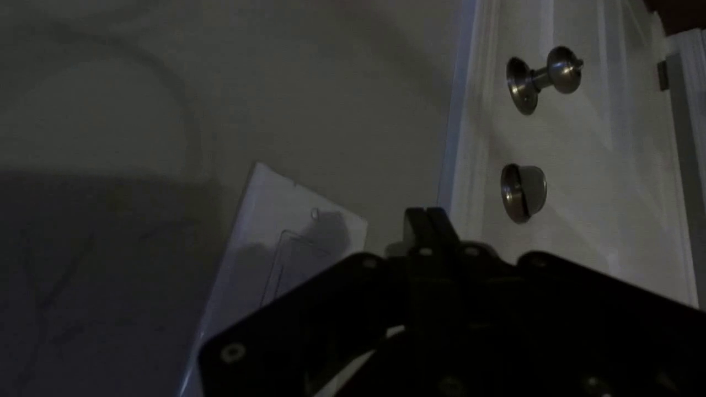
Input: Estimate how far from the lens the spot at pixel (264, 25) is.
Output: 9.1 inches
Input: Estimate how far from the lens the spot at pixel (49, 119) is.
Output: 6.3 inches
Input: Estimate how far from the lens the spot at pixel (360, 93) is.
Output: 10.7 inches
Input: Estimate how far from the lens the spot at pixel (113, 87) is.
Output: 7.0 inches
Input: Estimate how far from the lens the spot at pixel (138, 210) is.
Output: 6.9 inches
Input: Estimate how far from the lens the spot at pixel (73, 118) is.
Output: 6.6 inches
